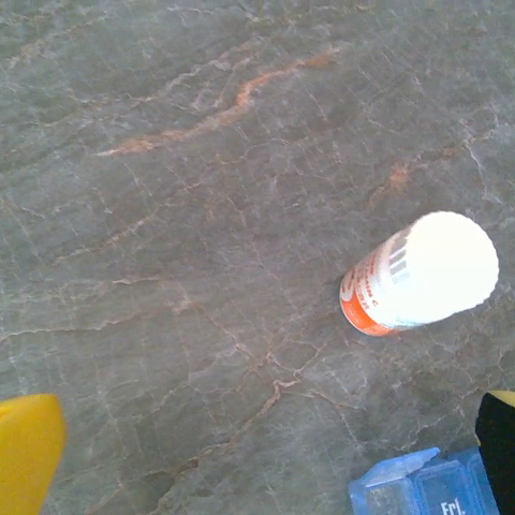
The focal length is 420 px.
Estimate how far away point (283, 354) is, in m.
0.230
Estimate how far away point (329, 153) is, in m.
0.272
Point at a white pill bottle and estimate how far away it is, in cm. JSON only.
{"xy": [417, 274], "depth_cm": 16.5}
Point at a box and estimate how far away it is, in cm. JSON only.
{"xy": [424, 488], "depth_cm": 20.0}
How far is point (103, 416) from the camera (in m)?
0.208
